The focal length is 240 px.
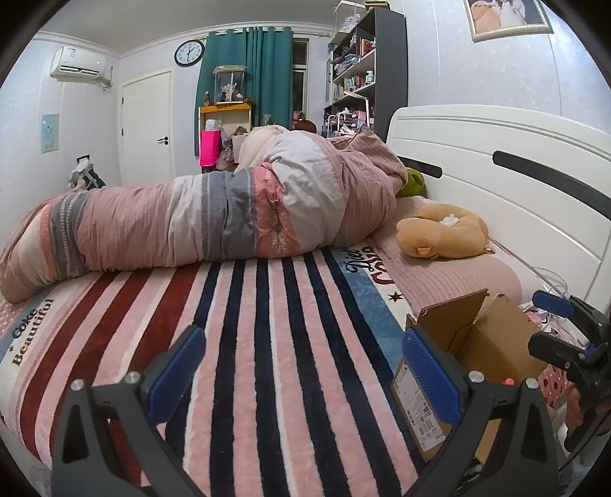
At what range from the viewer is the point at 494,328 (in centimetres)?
25.7

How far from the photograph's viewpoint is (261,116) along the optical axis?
7.865 ft

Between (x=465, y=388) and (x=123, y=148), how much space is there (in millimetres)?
3720

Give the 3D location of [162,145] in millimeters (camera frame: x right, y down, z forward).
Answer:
(-1867, -1495, 2395)

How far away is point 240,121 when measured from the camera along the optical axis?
236.5cm

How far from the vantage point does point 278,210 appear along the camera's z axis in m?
0.641

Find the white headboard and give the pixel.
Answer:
(497, 161)

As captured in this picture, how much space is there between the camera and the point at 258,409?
11.43 inches

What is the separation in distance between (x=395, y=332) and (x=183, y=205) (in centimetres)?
59.8

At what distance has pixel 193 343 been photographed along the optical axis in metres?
0.095

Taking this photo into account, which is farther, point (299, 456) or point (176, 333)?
point (176, 333)

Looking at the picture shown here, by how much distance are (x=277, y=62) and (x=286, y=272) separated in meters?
2.817

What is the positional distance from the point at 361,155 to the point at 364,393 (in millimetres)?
641

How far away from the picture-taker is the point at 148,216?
0.513 metres

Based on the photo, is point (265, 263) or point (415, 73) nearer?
point (265, 263)

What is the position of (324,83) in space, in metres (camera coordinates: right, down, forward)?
(0.250, -2.206, 2.348)

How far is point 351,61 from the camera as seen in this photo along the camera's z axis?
1.462m

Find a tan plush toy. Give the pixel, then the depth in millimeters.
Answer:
(443, 233), 529 millimeters

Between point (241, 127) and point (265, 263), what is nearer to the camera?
point (265, 263)
